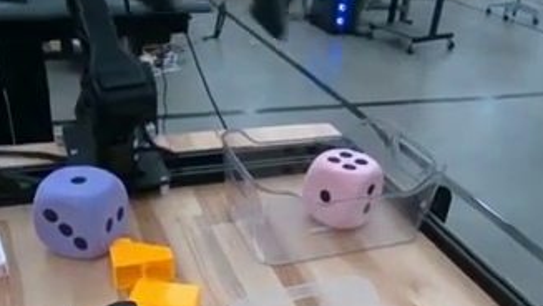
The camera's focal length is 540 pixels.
Which half of the photo would you search to find the purple die at (80, 197), right or left? Return JSON.
Answer: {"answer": "left"}
If the purple die at (80, 197) tows the pink die at (346, 175) behind it, which way is the pair heading in the image, right or left? Return JSON.
Answer: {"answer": "left"}
